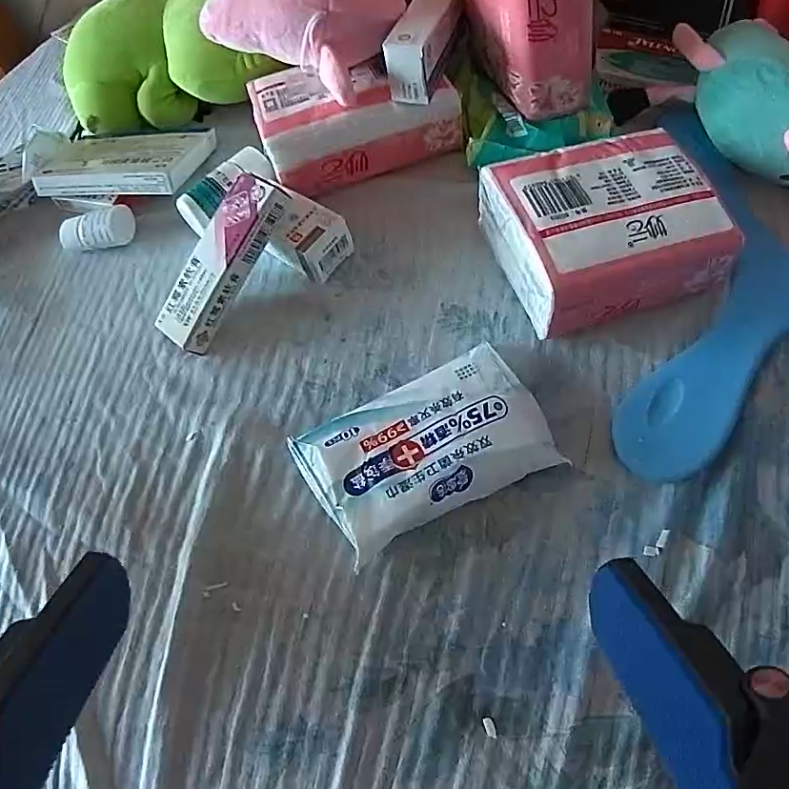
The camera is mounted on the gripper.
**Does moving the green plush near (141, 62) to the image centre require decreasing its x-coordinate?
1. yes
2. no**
2

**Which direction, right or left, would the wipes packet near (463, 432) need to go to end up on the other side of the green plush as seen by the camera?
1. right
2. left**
2

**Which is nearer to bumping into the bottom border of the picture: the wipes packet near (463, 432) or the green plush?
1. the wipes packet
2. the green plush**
1

